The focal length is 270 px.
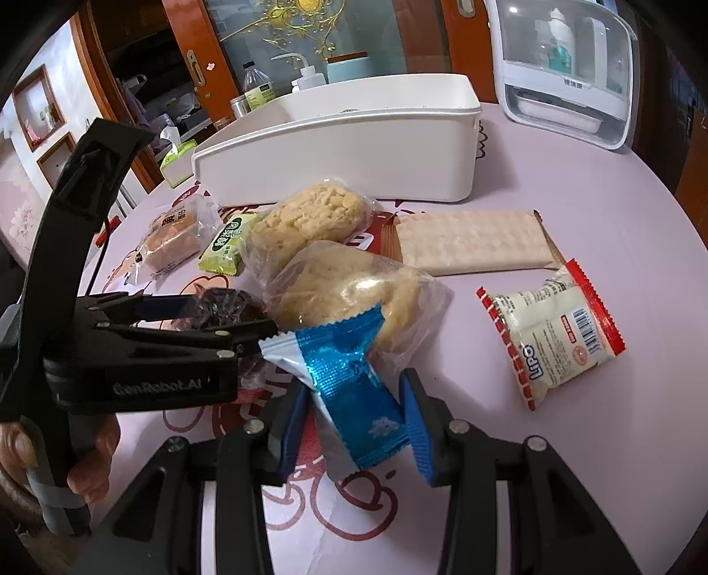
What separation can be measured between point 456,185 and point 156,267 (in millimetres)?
305

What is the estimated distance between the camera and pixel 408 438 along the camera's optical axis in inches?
4.03

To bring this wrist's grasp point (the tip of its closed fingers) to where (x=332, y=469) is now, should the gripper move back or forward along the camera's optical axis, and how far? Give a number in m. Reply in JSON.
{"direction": "back", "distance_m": 0.027}

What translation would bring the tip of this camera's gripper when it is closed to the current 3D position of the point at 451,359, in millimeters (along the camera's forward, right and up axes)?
(7, 50, 7)

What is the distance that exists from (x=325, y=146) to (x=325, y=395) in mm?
191

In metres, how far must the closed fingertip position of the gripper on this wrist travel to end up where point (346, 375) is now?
0.034

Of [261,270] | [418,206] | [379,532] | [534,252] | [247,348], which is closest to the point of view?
[379,532]

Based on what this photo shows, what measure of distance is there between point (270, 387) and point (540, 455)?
0.457 ft

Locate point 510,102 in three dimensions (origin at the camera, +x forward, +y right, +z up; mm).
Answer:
(297, 257, 334)

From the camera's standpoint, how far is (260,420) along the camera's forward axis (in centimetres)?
8.0

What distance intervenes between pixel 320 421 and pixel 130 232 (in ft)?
1.856

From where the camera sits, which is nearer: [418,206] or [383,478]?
[383,478]

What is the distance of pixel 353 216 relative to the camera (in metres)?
0.194

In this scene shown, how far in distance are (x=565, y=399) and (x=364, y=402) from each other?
0.110 m

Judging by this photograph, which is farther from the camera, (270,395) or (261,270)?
(261,270)

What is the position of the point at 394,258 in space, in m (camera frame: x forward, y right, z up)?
(0.174, 0.025, 0.030)

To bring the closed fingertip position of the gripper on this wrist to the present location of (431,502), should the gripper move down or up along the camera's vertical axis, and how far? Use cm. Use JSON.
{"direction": "down", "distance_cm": 5.5}

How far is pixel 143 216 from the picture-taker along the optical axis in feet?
1.400

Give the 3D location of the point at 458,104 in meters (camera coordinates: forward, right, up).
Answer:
(0.290, 0.149, 0.288)

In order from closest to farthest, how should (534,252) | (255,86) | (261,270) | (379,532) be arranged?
(379,532)
(534,252)
(261,270)
(255,86)

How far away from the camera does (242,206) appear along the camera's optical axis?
0.958 feet

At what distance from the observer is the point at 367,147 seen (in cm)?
18.5

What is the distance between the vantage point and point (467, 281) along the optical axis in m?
0.162

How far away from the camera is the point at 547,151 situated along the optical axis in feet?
0.829

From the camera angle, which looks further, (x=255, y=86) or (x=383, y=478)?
(x=255, y=86)

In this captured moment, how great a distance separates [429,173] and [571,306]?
5.62 inches

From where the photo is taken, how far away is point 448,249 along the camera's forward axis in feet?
0.543
